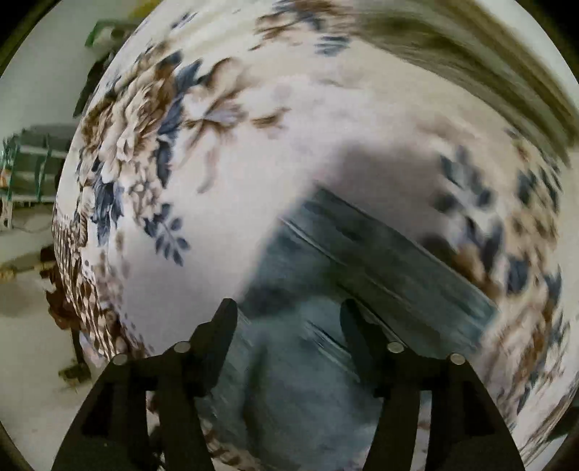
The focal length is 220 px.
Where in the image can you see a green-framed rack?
(33,167)

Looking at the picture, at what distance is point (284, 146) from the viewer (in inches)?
5.74

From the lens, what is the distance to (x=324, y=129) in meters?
0.13
